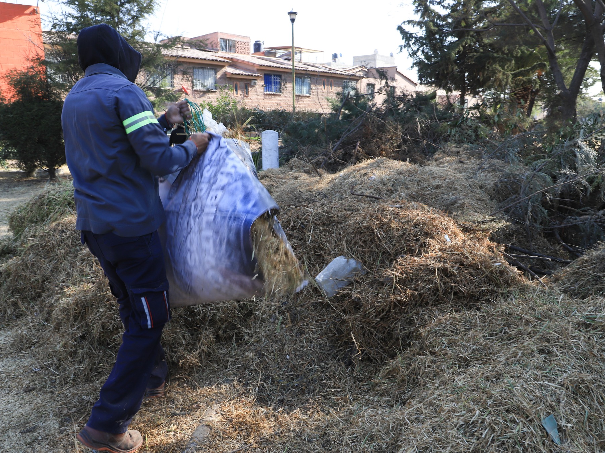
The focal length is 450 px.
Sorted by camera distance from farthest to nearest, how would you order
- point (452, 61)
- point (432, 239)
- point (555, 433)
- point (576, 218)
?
point (452, 61)
point (576, 218)
point (432, 239)
point (555, 433)

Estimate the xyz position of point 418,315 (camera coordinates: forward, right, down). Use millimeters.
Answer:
(2603, 670, 518)

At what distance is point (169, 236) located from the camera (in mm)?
2086

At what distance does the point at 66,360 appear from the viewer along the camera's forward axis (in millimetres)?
2749

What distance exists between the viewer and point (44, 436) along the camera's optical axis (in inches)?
85.5

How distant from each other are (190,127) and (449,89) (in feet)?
35.6

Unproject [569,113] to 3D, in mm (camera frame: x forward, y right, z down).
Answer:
(7771, 4589, -1941)

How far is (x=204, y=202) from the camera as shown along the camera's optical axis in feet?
6.67

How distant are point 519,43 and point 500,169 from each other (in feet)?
21.7

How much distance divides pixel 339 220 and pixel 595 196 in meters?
2.51

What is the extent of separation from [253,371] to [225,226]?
1.02 m

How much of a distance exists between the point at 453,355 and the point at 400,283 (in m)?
0.57

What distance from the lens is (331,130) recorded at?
706 cm

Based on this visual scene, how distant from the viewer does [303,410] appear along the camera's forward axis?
228 cm

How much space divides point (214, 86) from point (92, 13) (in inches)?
484

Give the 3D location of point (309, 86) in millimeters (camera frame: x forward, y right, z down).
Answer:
(27452, 450, -8586)

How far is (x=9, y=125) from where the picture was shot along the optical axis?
997cm

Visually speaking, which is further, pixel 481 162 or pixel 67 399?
pixel 481 162

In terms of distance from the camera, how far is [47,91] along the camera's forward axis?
1036cm

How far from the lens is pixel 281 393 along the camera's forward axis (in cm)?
241

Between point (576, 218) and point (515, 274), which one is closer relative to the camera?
point (515, 274)

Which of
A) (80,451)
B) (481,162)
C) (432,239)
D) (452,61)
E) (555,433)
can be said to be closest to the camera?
(555,433)

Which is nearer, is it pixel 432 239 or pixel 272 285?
pixel 272 285
